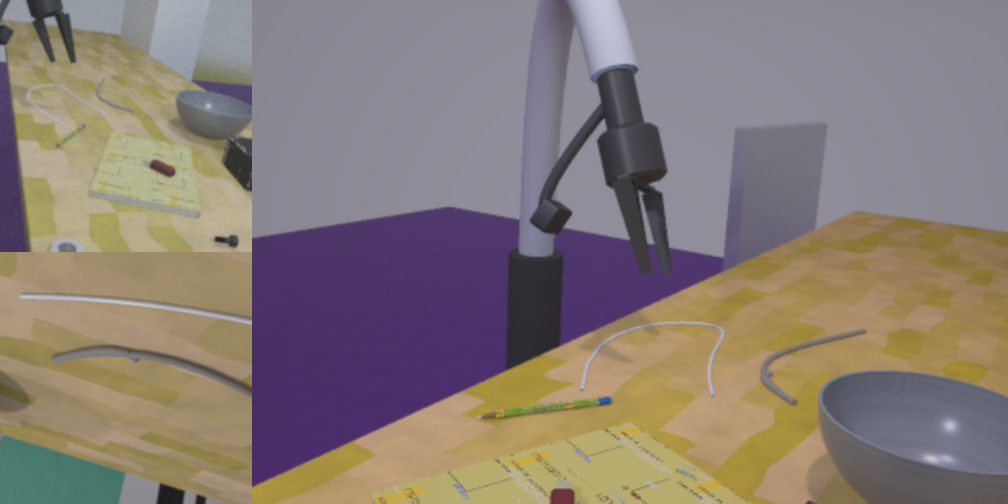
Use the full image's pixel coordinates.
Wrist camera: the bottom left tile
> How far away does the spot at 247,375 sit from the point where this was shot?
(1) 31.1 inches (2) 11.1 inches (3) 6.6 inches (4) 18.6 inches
2
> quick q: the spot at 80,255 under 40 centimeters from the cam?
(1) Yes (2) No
1
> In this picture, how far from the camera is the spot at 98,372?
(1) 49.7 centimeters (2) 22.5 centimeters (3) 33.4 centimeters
3
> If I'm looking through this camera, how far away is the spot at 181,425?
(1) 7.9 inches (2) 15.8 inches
2
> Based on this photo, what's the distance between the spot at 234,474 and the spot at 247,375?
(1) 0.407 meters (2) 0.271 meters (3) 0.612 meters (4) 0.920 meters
2
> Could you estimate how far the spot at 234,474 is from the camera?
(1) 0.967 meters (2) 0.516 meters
2
